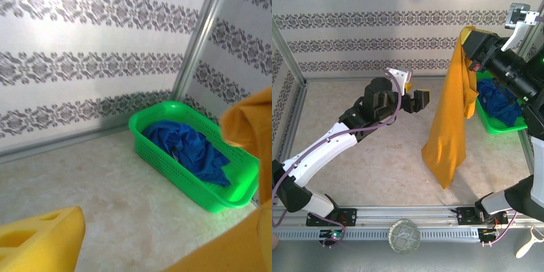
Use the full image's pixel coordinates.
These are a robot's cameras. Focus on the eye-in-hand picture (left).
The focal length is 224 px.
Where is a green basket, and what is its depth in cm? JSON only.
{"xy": [162, 155], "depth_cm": 55.0}
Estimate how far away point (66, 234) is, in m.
0.081
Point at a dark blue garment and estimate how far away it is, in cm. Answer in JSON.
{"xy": [186, 149], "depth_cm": 63.0}
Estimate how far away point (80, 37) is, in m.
0.483
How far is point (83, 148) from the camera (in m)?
0.608
